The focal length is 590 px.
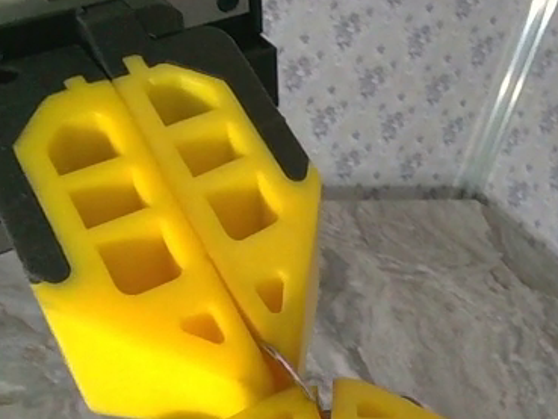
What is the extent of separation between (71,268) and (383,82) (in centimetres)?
77.6

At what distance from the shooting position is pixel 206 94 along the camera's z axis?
0.364ft

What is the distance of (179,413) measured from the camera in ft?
0.32

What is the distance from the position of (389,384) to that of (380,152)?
0.43 metres

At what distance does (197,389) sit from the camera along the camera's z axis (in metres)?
0.09

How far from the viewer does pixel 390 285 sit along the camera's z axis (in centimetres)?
67.3

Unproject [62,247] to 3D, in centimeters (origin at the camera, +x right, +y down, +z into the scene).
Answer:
(-3.2, 0.6, 9.2)

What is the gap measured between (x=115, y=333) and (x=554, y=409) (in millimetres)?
565

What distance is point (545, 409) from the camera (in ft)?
1.78

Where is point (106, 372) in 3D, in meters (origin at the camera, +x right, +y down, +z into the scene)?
(-0.027, 0.026, 0.096)

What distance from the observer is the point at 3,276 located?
56.1 cm

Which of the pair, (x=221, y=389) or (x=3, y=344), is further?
(x=3, y=344)

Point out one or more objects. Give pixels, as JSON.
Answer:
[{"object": "keyring", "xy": [283, 363]}]

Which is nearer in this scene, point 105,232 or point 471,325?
point 105,232

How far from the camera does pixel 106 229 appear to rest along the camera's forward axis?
94 mm

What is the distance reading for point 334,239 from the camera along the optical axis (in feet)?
2.41

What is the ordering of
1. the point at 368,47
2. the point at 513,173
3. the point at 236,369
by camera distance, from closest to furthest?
the point at 236,369 → the point at 368,47 → the point at 513,173

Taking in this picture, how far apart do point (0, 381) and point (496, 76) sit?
2.523 ft
